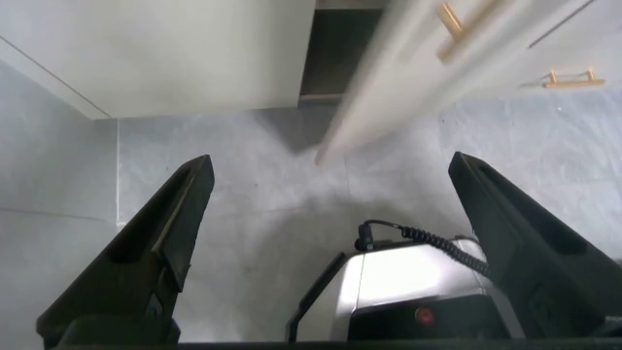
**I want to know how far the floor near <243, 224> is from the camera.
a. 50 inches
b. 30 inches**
b

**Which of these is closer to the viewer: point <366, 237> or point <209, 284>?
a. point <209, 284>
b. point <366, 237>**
b

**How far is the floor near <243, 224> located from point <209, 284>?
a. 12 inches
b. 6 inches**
b

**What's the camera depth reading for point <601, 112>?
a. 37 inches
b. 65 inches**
a

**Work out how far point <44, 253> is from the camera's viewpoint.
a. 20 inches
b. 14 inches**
a

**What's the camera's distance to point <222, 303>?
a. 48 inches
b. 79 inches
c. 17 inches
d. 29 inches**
d

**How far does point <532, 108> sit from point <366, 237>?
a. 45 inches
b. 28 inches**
b

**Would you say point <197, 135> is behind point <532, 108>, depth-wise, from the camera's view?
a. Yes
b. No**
b

